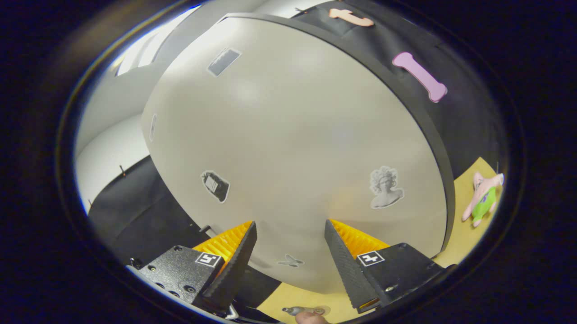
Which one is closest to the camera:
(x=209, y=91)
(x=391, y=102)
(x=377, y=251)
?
(x=377, y=251)

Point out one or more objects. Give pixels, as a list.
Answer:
- plush toy [483,198]
- bottle [299,310]

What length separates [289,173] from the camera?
0.13 m

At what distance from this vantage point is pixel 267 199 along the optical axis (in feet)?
0.45

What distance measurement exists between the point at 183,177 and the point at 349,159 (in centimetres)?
19.6

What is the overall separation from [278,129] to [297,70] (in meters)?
0.07

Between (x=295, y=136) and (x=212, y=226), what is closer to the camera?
(x=295, y=136)

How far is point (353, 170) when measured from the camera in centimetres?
11.6

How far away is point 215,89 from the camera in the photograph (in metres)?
0.13

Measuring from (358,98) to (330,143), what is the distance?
0.05 metres

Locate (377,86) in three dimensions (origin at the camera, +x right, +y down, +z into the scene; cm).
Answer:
(8.1, -8.4, 9.7)

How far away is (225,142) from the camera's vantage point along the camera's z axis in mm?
134

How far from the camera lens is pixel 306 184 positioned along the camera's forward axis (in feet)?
0.41

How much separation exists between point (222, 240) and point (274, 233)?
0.207 feet

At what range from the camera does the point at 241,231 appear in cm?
11.5

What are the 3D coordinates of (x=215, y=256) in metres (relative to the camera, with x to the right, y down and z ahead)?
(-0.048, 0.066, 0.067)

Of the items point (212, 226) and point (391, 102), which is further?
point (212, 226)

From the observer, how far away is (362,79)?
0.324 ft
